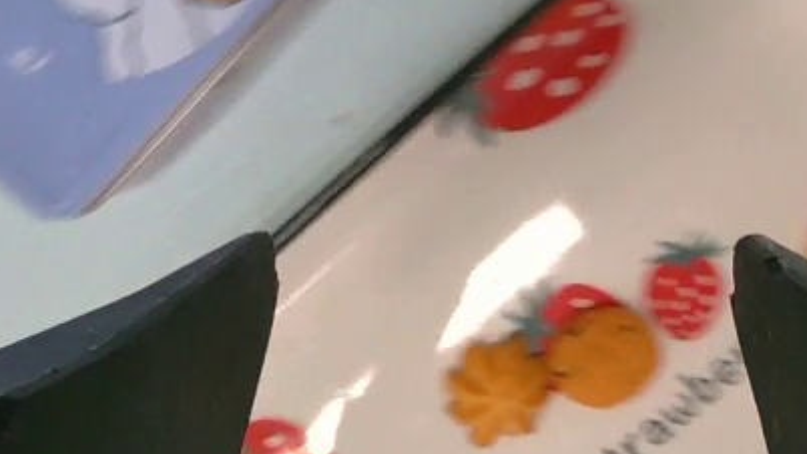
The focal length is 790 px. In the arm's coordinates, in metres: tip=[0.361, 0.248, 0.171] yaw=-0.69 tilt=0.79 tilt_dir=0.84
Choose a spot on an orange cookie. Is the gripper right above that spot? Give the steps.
Orange cookie: at (500, 384)
Where the gripper would land: (489, 165)
Error right in the picture ≈ 0.004 m
Error up in the picture ≈ -0.086 m
Picture right, in the arm's axes = (cos(yaw), sin(yaw)) = (cos(-0.69), sin(-0.69)) = (0.771, -0.637)
Picture up, in the arm's axes = (-sin(yaw), cos(yaw)) = (0.637, 0.771)
Move = error right × picture right + error up × picture up = 0.004 × (0.771, -0.637) + (-0.086) × (0.637, 0.771) = (-0.052, -0.069) m
Target = tip + move = (0.361, 0.248) + (-0.052, -0.069) = (0.309, 0.179) m
Length of the move = √((-0.052)² + (-0.069)²) = 0.086 m
Lined up (within 0.02 m)? 0.086 ≥ 0.02, so no
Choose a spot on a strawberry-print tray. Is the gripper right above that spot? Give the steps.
Strawberry-print tray: at (504, 444)
Where the gripper would land: (489, 165)
Error right in the picture ≈ 0.005 m
Error up in the picture ≈ -0.115 m
Picture right, in the arm's axes = (cos(yaw), sin(yaw)) = (cos(-0.69), sin(-0.69)) = (0.771, -0.637)
Picture up, in the arm's axes = (-sin(yaw), cos(yaw)) = (0.637, 0.771)
Move = error right × picture right + error up × picture up = 0.005 × (0.771, -0.637) + (-0.115) × (0.637, 0.771) = (-0.069, -0.092) m
Target = tip + move = (0.361, 0.248) + (-0.069, -0.092) = (0.292, 0.156) m
Length of the move = √((-0.069)² + (-0.092)²) = 0.115 m
Lined up (within 0.02 m)? 0.115 ≥ 0.02, so no
